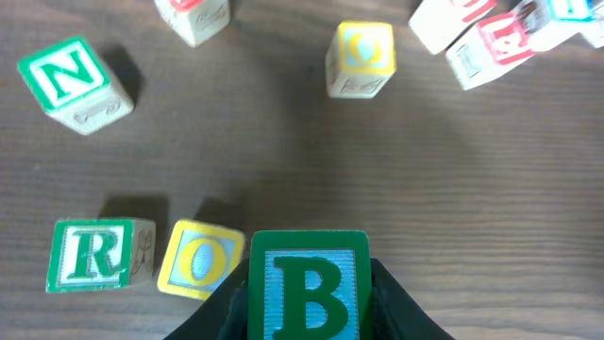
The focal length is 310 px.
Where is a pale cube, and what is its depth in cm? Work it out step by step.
Pixel: (361, 57)
Edge pixels: (360, 22), (360, 97)
Size in the image = 97 - 22 = 75 px
Real size ≈ 4.1 cm
Depth = focal length * real size / size in the image = 310 * 4.1 / 75 = 16.9 cm
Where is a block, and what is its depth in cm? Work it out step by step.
Pixel: (309, 286)
Edge pixels: (248, 285), (371, 285)
Size in the image = 371 - 248 = 123 px
Real size ≈ 3.1 cm
Depth = focal length * real size / size in the image = 310 * 3.1 / 123 = 7.8 cm
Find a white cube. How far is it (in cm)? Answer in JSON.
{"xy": [492, 48], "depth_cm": 17.4}
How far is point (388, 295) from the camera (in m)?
0.071
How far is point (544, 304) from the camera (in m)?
0.180
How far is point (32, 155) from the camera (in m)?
0.153
